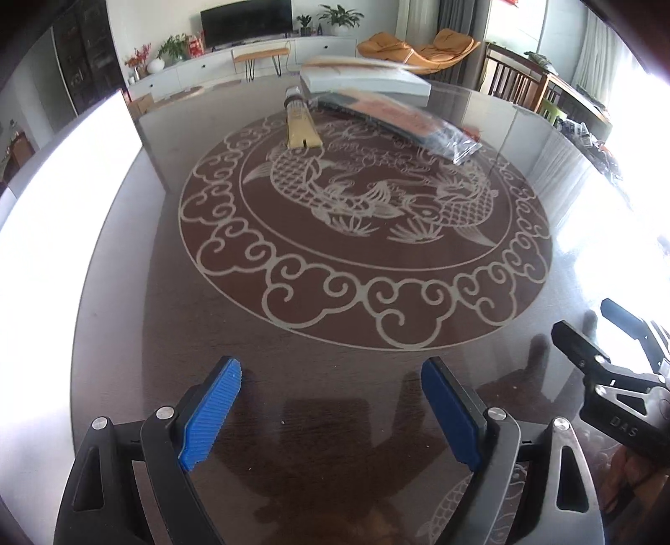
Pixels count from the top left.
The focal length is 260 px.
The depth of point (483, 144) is 0.266 metres.
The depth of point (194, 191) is 0.202 metres.
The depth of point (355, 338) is 0.140 metres.
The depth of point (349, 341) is 0.139 metres.
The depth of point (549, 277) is 0.163 metres.
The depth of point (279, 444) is 0.112 metres.
